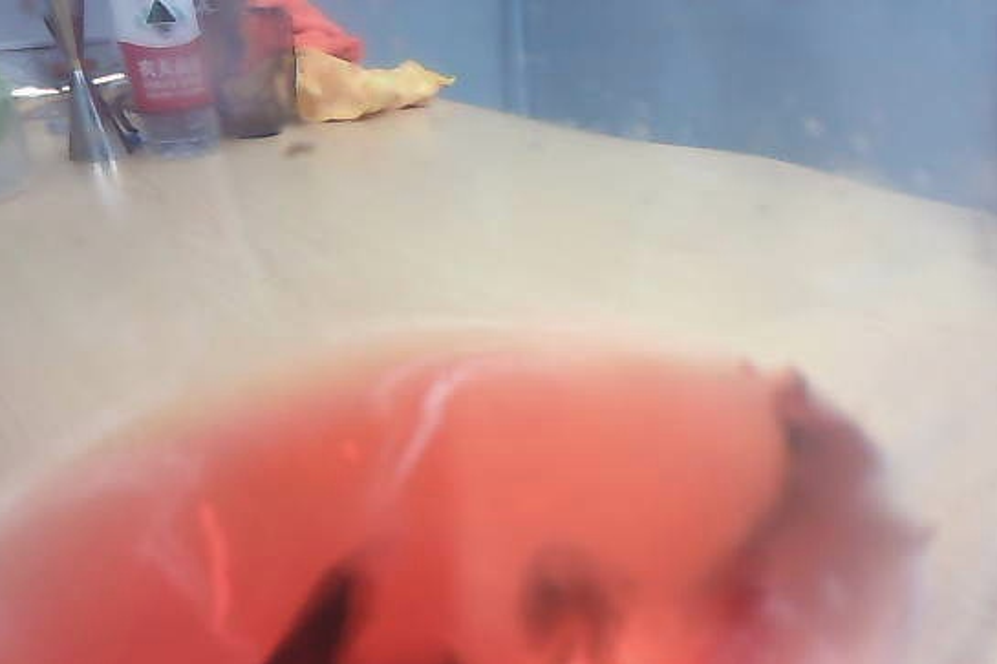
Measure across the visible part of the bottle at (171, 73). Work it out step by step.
True span ~ 6.2 cm
Opposite edges: (130, 81), (205, 67)
Span in the image = sqrt((205 - 130)**2 + (81 - 67)**2) = 76 px
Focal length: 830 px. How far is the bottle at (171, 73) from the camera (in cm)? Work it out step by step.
Distance from the camera = focal length * true span / span in the image = 830 * 6.2 / 76 = 67.7 cm
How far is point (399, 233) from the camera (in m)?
0.561
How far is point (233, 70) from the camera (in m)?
0.751
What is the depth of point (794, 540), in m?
0.273
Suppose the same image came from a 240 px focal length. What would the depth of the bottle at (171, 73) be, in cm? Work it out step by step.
Distance from the camera = focal length * true span / span in the image = 240 * 6.2 / 76 = 19.6 cm
